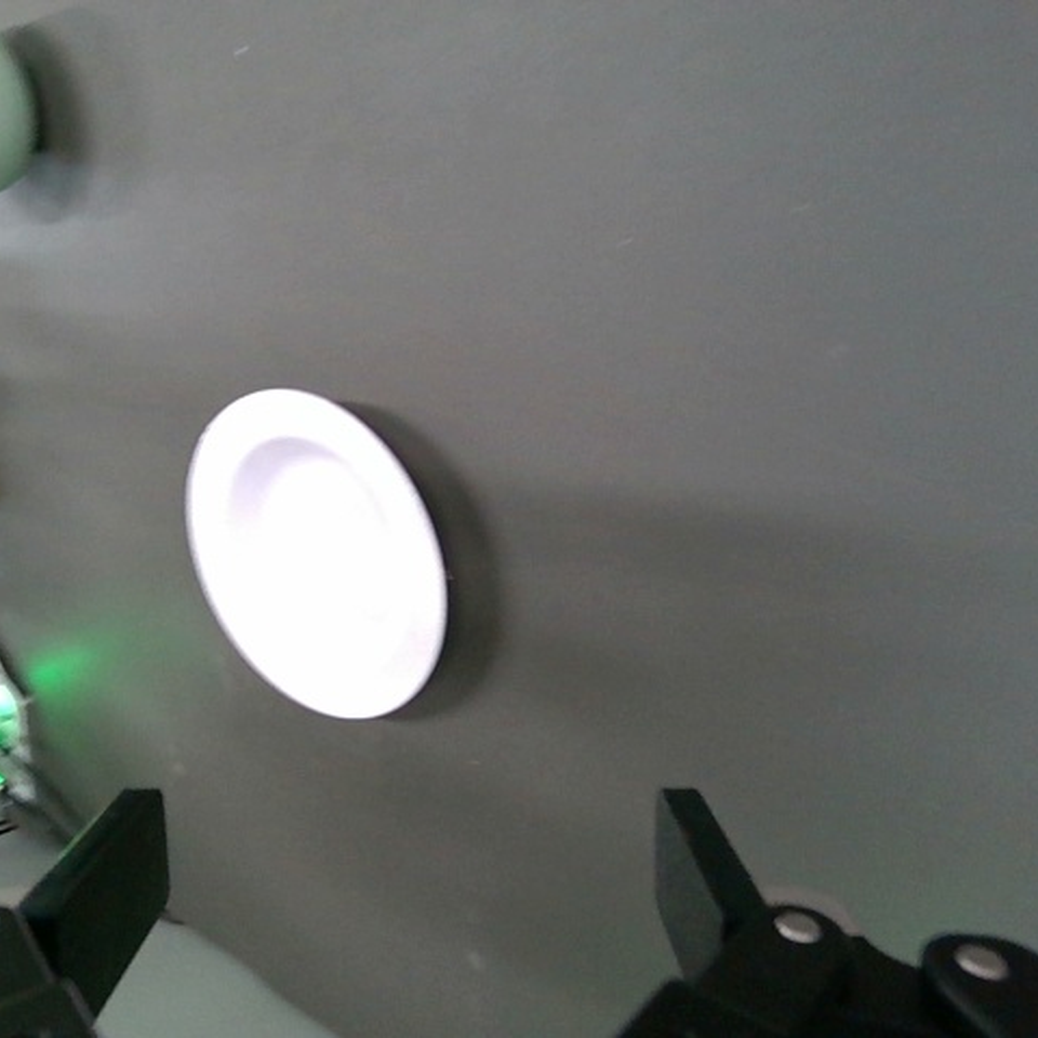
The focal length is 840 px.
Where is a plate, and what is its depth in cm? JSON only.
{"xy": [310, 530], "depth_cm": 55.9}
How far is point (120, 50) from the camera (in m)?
0.548
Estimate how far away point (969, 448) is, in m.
0.334
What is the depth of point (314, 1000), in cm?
74.5
